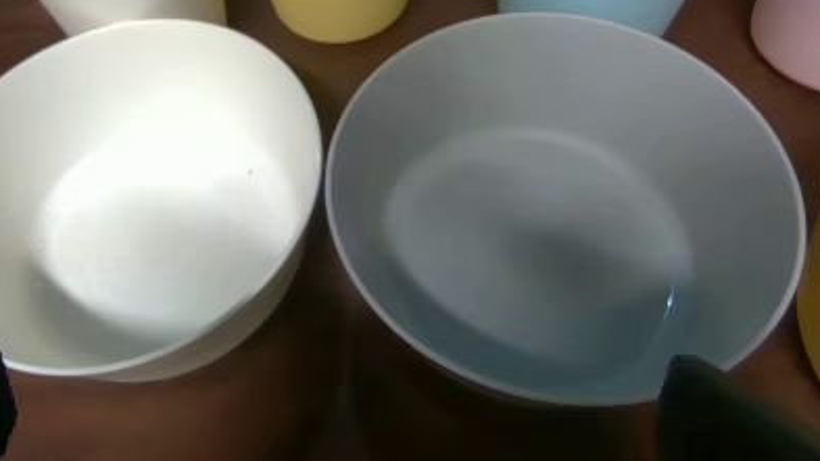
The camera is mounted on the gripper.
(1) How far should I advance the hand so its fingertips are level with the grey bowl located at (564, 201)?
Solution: 5.0 inches
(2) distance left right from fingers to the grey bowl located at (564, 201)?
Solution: Right: 3.1 inches
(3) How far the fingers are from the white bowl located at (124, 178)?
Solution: 6.9 inches
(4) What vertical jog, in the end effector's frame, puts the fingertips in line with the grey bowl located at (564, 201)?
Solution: Down: 1.4 inches
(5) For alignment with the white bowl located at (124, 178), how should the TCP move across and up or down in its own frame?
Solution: Left: 2.9 inches and down: 1.6 inches
